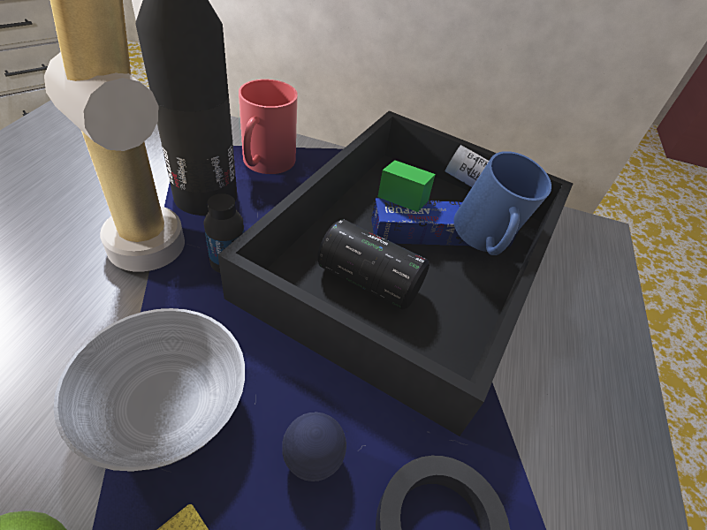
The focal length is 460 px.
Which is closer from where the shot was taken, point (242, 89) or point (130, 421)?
point (130, 421)

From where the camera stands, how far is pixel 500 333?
0.455 m

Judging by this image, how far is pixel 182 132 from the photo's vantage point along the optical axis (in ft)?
1.749

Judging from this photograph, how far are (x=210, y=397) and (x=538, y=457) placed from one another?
1.077 feet

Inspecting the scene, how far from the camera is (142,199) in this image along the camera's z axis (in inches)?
19.64

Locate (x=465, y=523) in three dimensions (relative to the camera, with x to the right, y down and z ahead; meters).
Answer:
(0.098, 0.228, 0.402)

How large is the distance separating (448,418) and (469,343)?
112 mm

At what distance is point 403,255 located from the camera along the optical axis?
0.522 metres

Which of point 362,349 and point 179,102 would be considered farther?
point 179,102

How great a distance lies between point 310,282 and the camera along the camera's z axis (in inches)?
22.26

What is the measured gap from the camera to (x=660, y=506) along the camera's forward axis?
1.423 ft

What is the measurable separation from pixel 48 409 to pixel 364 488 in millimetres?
304

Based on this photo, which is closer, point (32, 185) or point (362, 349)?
point (362, 349)

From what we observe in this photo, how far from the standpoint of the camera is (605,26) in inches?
27.88

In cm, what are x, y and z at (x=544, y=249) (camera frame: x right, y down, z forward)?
(23.0, -1.9, 54.9)

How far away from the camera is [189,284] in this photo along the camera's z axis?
54.4 cm

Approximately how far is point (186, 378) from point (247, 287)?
0.110m

